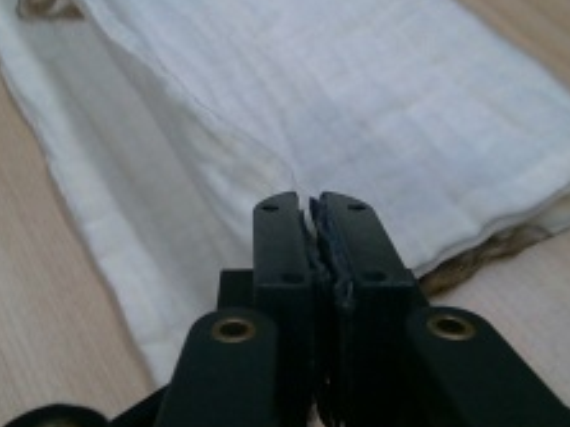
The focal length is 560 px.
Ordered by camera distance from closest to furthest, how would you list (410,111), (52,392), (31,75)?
1. (52,392)
2. (410,111)
3. (31,75)

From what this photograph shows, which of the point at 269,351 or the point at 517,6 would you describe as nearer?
the point at 269,351

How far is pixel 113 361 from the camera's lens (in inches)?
5.64

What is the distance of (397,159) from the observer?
16.4 centimetres

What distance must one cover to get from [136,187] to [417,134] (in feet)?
0.284

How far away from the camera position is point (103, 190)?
0.169m

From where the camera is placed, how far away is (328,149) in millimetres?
168

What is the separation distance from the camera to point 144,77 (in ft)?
0.589

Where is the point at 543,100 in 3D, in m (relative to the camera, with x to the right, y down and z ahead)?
(0.077, -0.034, 0.168)

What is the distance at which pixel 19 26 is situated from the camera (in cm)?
20.7

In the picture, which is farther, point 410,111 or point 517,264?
point 410,111

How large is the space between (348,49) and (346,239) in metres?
0.116

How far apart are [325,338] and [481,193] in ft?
0.295

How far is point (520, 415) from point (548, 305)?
0.100 meters

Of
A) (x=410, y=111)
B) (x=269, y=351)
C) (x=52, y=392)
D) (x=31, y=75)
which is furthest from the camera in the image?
(x=31, y=75)

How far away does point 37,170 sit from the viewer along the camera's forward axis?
174mm

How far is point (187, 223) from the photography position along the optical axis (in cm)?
16.1

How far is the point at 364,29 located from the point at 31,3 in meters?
0.131

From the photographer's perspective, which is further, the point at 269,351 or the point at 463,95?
the point at 463,95

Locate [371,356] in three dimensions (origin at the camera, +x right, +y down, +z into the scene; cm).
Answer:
(1.1, 1.9, 7.4)

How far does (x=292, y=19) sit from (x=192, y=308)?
0.109 metres

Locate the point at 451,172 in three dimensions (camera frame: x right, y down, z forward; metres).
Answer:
(0.047, -0.012, 0.158)

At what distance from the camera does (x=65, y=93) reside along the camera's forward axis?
0.621 ft
